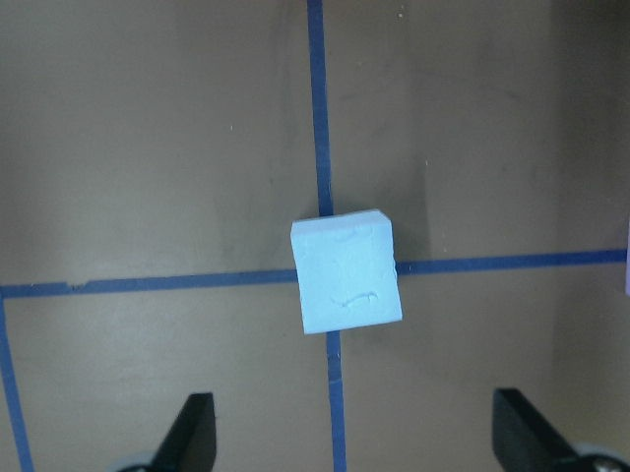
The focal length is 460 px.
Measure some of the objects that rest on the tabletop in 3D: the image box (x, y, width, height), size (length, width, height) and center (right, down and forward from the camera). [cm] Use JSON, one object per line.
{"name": "light blue foam block", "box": [291, 210, 111, 124], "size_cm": [6.3, 5.8, 5.9], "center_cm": [1.9, 1.8, 29.5]}

